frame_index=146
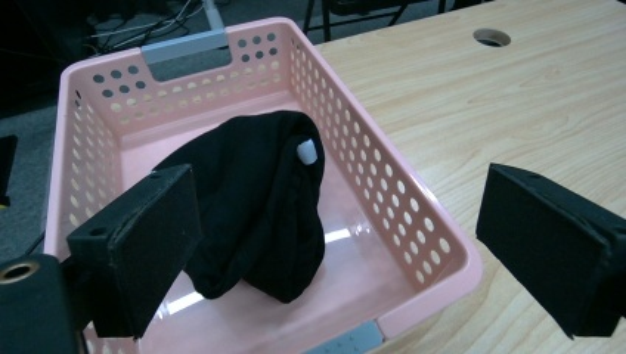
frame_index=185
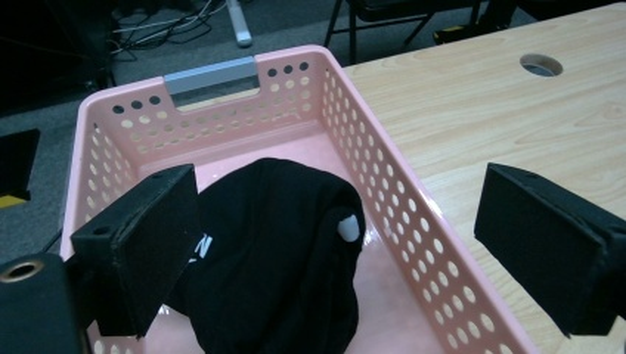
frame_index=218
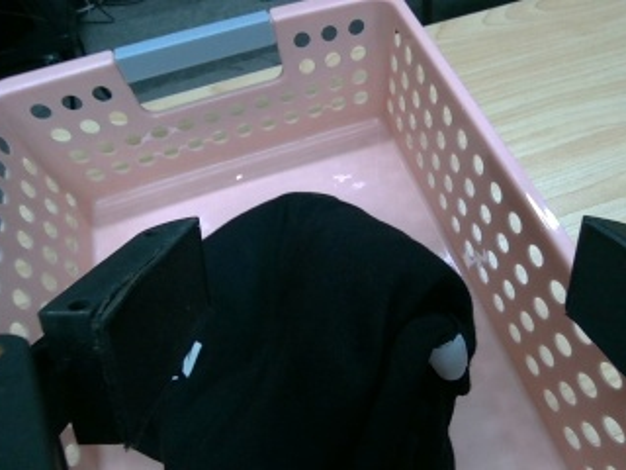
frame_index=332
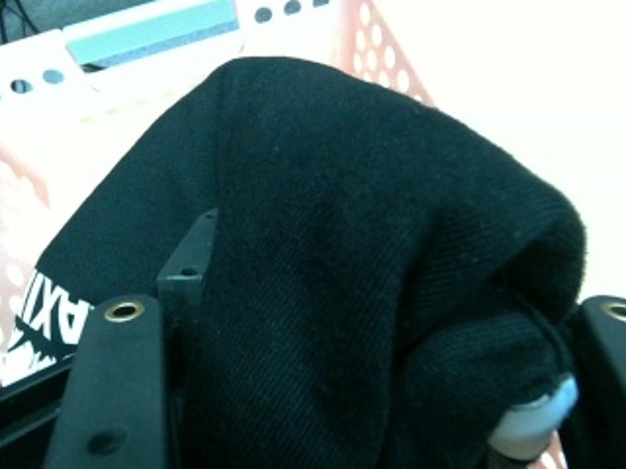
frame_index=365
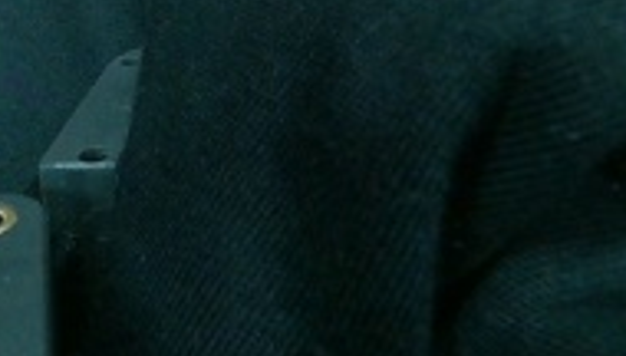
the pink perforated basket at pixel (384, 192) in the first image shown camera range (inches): 9
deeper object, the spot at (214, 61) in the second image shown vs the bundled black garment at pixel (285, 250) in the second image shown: spot at (214, 61) in the second image shown
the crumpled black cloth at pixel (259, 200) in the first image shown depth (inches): 8
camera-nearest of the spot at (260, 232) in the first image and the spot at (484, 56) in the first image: spot at (260, 232) in the first image
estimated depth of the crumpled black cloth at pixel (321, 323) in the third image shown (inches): 5
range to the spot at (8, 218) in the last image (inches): 3
